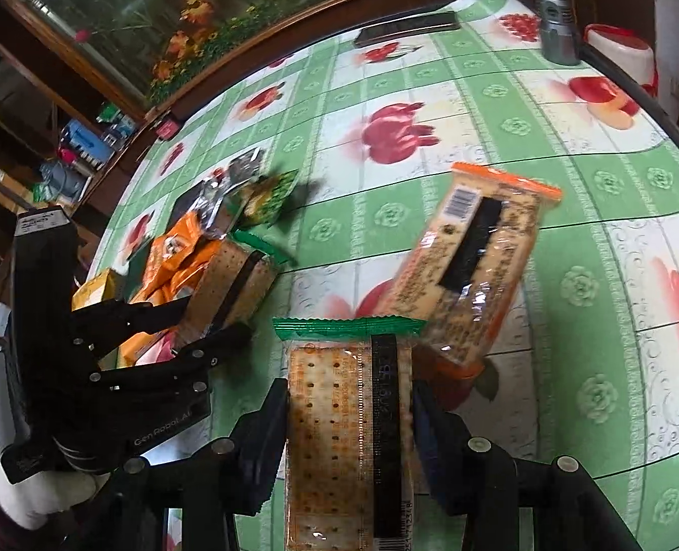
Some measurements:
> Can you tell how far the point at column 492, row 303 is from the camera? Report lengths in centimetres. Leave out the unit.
12.7
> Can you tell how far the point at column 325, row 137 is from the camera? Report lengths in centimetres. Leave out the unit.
28.1
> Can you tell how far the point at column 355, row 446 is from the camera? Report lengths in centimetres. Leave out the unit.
9.5
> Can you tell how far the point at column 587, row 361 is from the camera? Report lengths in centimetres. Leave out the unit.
11.0
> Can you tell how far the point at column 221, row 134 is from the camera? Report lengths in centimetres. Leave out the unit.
41.8
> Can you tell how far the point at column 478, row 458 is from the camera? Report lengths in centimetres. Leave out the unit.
6.5
